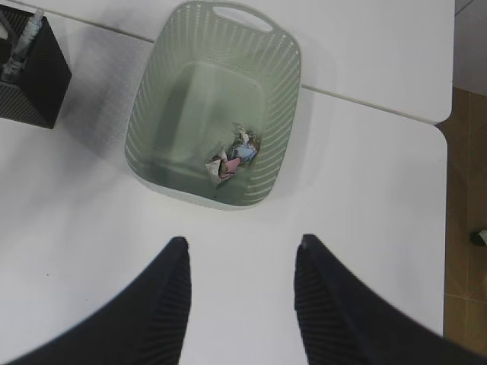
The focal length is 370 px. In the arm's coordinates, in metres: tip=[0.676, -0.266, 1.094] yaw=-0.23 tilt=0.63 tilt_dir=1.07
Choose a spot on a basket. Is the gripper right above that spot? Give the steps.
Basket: at (214, 106)
Where the gripper would land: (184, 237)
Offset right in the picture: about 0.034 m
Offset up in the picture: about 0.161 m
Picture right, in the arm's axes = (cos(yaw), sin(yaw)) = (cos(-0.23), sin(-0.23)) = (0.974, -0.228)
Picture up, in the arm's axes = (-sin(yaw), cos(yaw)) = (0.228, 0.974)
Move = offset right * picture right + offset up * picture up = 0.034 * (0.974, -0.228) + 0.161 * (0.228, 0.974) = (0.070, 0.149) m
New position = tip + move = (0.676, -0.266) + (0.070, 0.149) = (0.746, -0.117) m
Length of the move = sqrt(0.070^2 + 0.149^2) = 0.165 m
Lined up (within 0.02 m)? 0.165 >= 0.02, so no
